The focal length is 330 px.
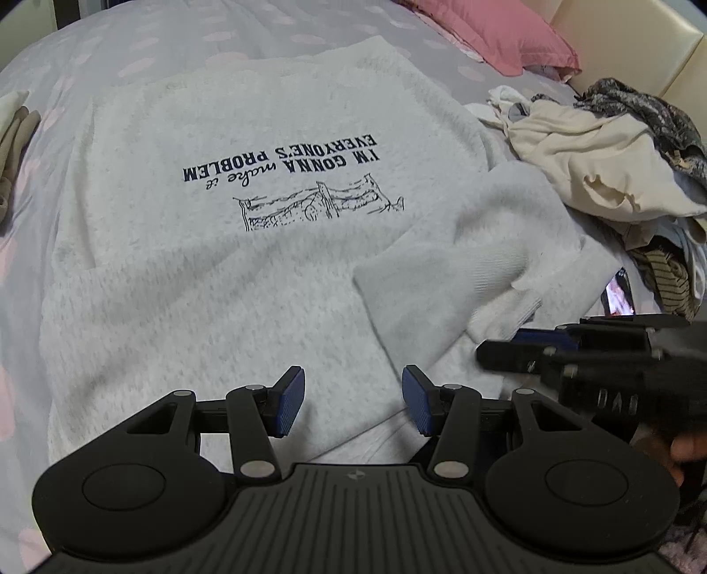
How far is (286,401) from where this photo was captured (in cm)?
10.9

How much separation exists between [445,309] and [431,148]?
0.788 ft

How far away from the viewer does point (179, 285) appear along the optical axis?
21.2 centimetres

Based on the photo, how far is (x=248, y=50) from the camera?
0.448m

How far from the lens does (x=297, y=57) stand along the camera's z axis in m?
0.452

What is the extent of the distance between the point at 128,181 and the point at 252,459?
331mm

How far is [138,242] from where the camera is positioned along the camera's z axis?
23.9 centimetres

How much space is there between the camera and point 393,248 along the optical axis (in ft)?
0.874

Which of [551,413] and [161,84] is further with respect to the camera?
[161,84]

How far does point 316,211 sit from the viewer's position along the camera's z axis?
0.291m

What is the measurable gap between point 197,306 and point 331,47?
56.4cm

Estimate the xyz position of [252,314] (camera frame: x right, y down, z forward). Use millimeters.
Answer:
(-74, 15, 228)

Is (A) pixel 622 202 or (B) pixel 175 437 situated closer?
(B) pixel 175 437

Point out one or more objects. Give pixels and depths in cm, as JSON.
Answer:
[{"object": "sheet", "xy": [176, 39], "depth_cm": 45.5}, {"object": "pink pillow", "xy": [499, 35], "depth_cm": 63.4}, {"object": "lit phone", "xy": [618, 295], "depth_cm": 33.4}, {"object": "light grey sweatshirt", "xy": [221, 274], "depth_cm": 22.8}]

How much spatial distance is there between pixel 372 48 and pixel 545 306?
494 mm

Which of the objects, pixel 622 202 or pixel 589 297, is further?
pixel 622 202

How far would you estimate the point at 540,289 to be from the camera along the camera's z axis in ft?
0.843

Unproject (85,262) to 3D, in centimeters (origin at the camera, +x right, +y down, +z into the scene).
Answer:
(-22.6, -2.6, 20.6)
